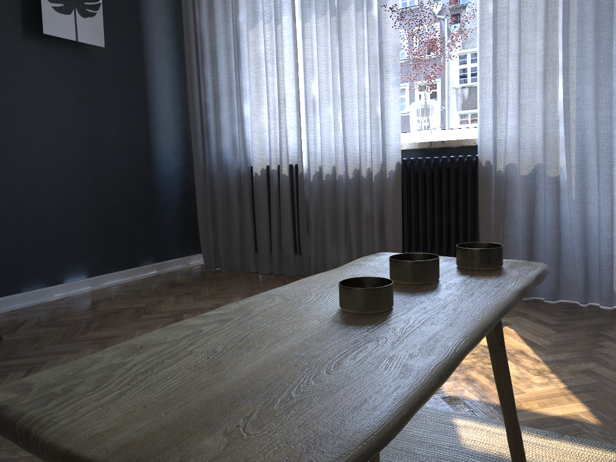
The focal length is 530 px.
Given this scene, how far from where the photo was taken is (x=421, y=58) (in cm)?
317

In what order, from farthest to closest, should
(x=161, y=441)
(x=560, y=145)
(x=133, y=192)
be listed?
(x=133, y=192), (x=560, y=145), (x=161, y=441)

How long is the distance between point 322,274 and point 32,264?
110 inches

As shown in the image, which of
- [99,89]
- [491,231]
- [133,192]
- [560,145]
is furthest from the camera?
[133,192]

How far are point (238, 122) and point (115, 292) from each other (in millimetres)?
1372

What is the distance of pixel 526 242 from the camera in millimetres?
2691

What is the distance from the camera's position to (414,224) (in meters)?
3.07

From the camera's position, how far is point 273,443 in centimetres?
32

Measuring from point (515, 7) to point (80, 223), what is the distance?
2.76 m

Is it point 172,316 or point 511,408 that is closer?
point 511,408

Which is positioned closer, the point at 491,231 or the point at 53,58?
the point at 491,231

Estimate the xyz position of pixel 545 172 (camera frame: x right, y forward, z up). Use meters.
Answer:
(1.16, 2.61, 0.33)

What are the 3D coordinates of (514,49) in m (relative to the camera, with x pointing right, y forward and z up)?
(1.03, 2.65, 0.94)

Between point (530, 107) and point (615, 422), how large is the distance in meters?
1.66

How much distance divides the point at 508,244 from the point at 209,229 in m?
2.08

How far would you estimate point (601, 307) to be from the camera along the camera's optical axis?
2521 millimetres

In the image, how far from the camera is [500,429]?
55.8 inches

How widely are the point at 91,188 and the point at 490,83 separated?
8.06 ft

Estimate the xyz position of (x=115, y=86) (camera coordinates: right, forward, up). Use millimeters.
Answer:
(-1273, 3534, 1015)

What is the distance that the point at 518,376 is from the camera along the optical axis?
5.77ft

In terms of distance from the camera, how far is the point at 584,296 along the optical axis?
101 inches

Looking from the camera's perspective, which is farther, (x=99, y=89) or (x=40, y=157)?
(x=99, y=89)

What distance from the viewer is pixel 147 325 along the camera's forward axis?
8.36 ft
